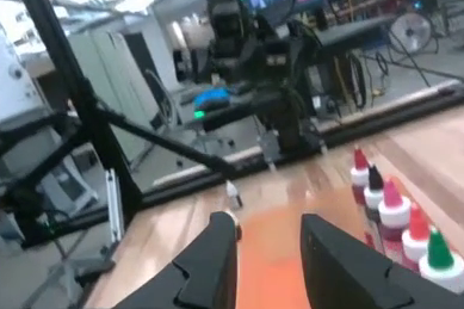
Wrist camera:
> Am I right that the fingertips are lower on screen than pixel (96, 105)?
Yes.
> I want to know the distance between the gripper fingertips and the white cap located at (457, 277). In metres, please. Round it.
0.18 metres.
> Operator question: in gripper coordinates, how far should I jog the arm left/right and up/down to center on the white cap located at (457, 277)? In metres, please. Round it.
0.13 metres to the right, then 0.09 metres down.
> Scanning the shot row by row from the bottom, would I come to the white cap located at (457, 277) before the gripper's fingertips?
Yes.
